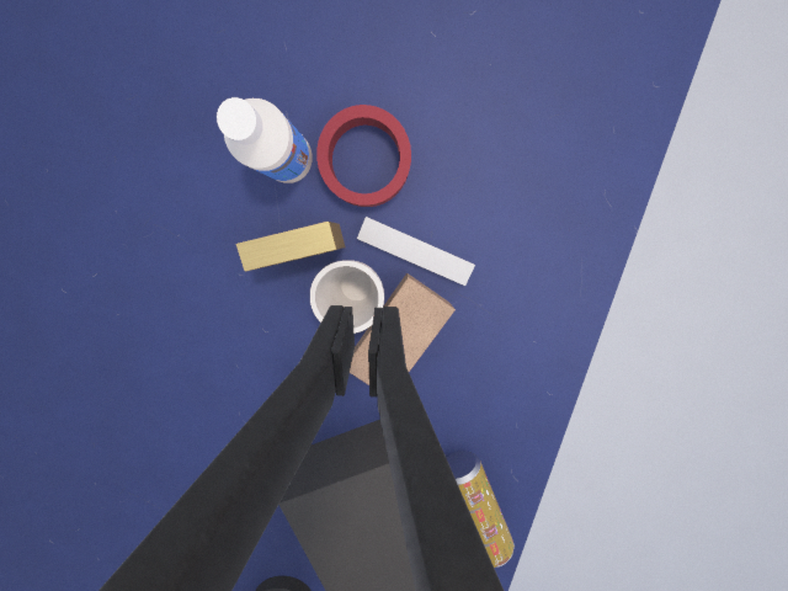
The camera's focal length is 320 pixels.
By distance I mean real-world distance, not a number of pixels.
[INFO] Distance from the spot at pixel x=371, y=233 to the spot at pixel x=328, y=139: 10.6 cm
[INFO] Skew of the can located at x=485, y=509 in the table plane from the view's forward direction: 24 deg
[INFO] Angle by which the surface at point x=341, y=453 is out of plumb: 0 deg
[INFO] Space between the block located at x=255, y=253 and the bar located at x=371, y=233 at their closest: 1.7 cm
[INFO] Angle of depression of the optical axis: 80 deg
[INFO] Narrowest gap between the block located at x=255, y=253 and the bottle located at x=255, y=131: 5.6 cm
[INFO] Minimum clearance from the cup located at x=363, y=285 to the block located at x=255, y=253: 1.2 cm
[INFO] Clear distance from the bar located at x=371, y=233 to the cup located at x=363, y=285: 2.7 cm
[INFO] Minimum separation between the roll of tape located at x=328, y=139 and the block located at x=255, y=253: 2.6 cm
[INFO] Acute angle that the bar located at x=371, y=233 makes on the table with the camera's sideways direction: 23 deg
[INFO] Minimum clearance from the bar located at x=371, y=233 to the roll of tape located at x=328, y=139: 1.1 cm
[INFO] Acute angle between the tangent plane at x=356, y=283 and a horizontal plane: 0 deg
